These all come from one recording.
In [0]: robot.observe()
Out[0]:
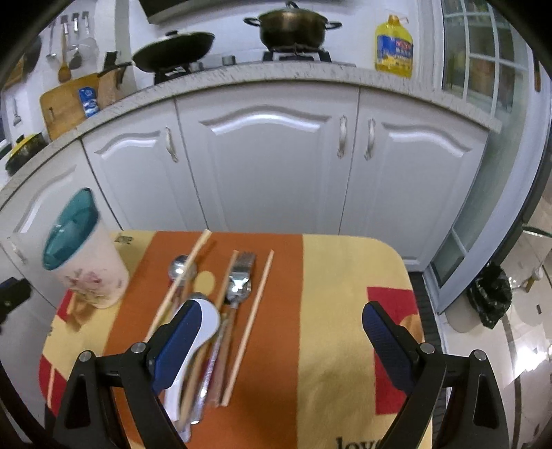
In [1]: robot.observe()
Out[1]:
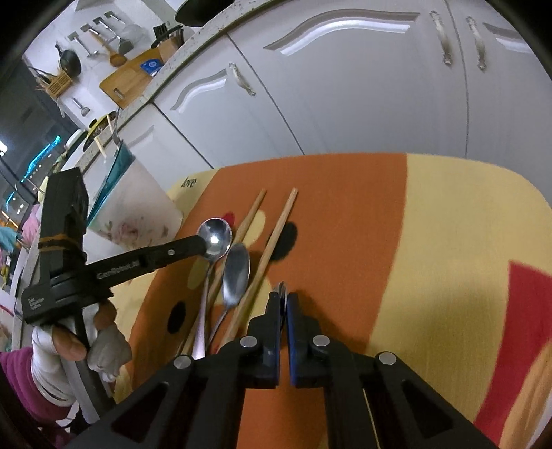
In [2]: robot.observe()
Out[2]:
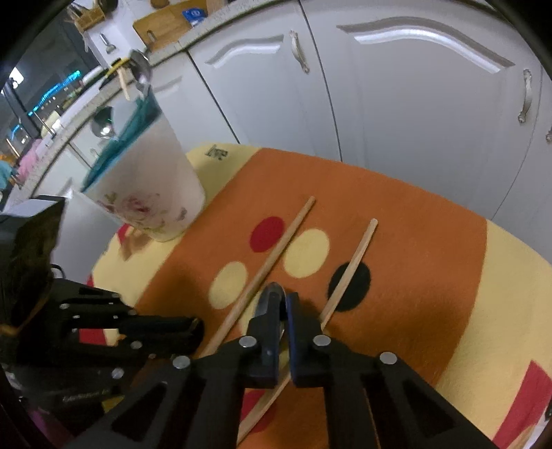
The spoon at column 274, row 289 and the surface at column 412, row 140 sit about 43.3 cm from each other.
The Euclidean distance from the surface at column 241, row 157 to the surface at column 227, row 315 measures 19.9 cm.
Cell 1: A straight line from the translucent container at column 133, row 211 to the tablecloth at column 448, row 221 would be 30.5 cm long.
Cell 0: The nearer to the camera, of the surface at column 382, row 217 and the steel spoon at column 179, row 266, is the steel spoon at column 179, row 266.
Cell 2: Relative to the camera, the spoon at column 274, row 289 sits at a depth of 12.6 cm.
